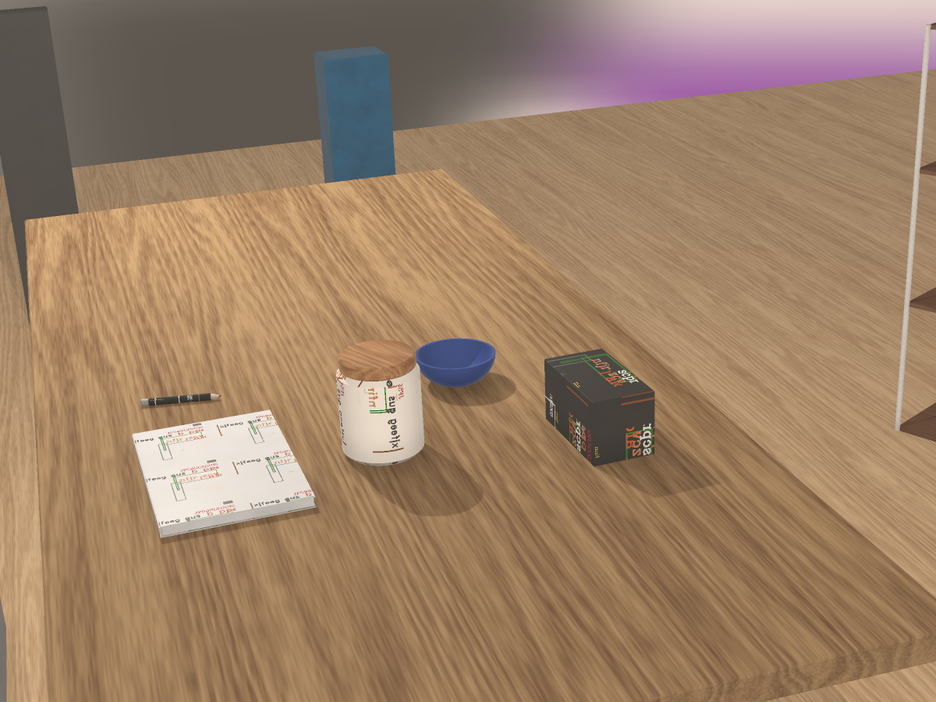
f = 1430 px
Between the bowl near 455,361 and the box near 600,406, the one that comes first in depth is the box.
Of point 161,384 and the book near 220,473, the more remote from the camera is point 161,384.
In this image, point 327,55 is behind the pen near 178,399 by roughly 5.6 feet.
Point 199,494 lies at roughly 4.7 feet from the camera.
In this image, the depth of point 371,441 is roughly 4.9 feet.
